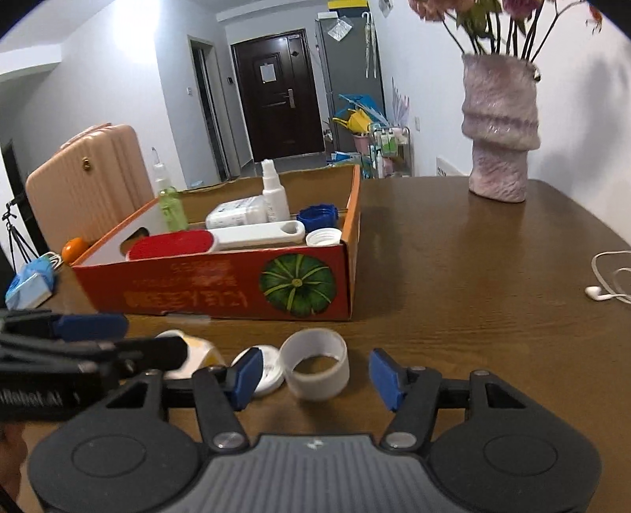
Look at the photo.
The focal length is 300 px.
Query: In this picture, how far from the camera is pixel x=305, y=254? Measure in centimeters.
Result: about 20.2 cm
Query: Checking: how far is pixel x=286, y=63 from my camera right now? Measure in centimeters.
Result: about 358.1 cm
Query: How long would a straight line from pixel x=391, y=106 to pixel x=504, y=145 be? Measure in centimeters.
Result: about 220.3 cm
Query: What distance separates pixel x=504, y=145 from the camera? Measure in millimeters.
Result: about 334 mm
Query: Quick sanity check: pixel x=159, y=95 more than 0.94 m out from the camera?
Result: yes
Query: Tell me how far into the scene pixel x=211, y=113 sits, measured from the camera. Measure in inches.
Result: about 125.9 in
